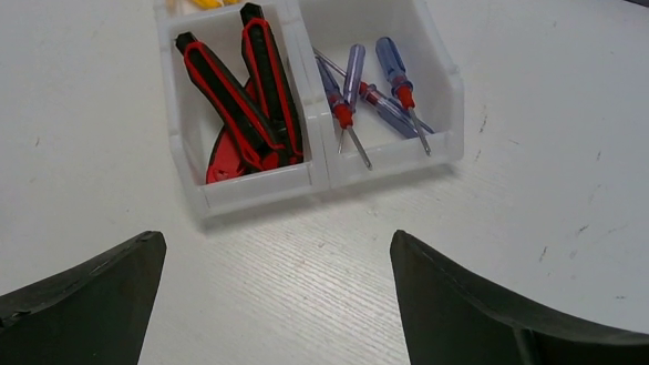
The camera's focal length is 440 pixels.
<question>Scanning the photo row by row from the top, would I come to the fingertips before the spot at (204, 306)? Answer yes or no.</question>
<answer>Yes.</answer>
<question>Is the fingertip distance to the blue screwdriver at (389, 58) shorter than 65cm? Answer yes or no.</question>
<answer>Yes.</answer>
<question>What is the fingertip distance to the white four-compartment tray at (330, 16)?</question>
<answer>33.2cm.</answer>
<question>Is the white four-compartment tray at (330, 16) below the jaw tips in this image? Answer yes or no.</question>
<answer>No.</answer>
